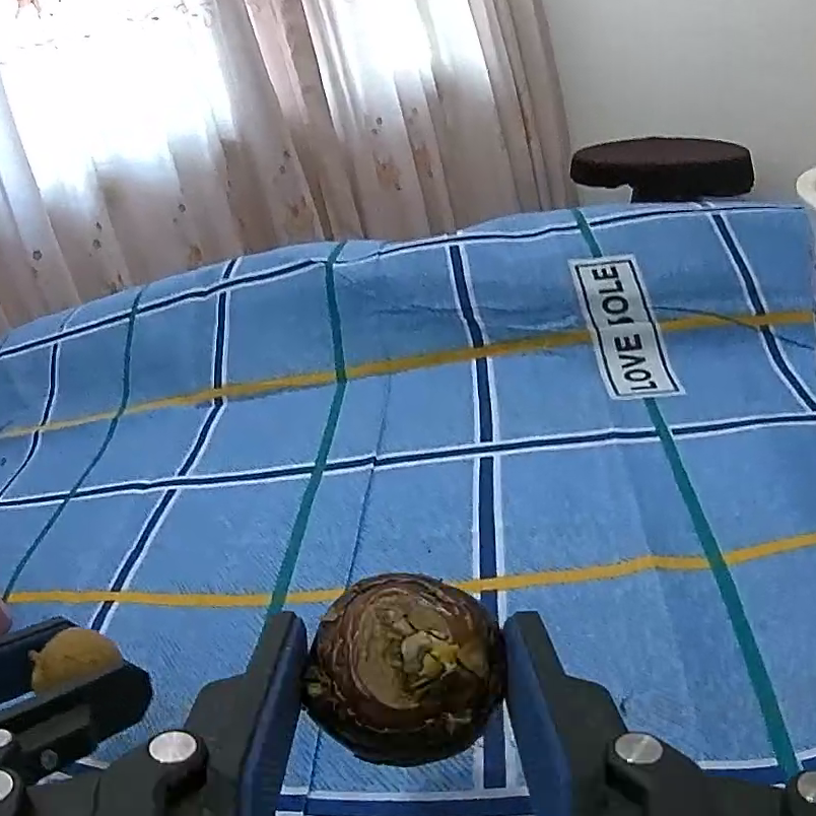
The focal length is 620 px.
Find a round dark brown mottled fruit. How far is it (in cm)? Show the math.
Pixel: (405, 664)
Edges: (317, 632), (492, 711)
Size in the image = √((492 − 317)² + (711 − 632)²) = 192 px
Actual size ≈ 3.6 cm
Distance = focal length × actual size ÷ size in the image = 620 × 3.6 ÷ 192 = 11.6 cm
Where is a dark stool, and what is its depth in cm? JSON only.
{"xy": [671, 168], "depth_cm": 159.1}
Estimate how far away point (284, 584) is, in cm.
22.7
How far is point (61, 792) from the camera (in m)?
0.070
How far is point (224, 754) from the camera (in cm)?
8.1
